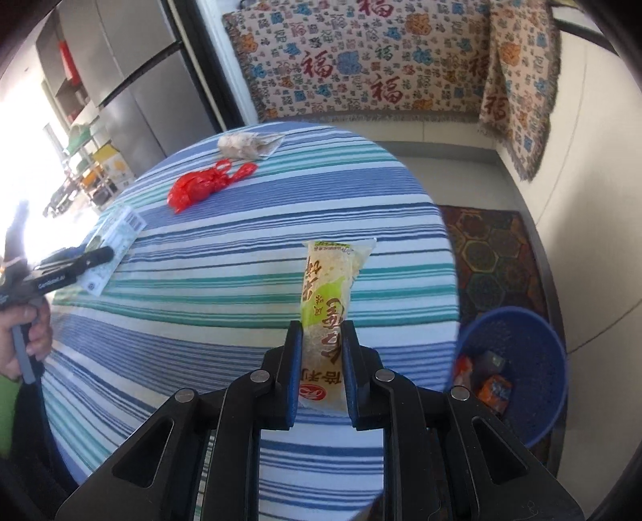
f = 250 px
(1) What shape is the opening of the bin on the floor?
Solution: The bin's opening is round.
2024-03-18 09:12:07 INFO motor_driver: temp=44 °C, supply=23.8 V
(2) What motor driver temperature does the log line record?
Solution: 44 °C
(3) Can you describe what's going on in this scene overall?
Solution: A black two-fingered gripper is positioned around a snack packet on a cloth-covered table, with a crumpled red plastic item and a clear wrapper further back. A hand holding a black device is at the left edge. Around the table are grey cabinet or fridge doors, a seat draped with patterned fabric, and a bin on the floor.
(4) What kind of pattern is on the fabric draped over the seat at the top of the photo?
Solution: It has small, colourful motifs with red Chinese-style characters on a beige background.
(5) Checking: how far is the red bag @ x=192, y=190 from my camera right now?
Solution: I'd estimate 27.9 centimetres.
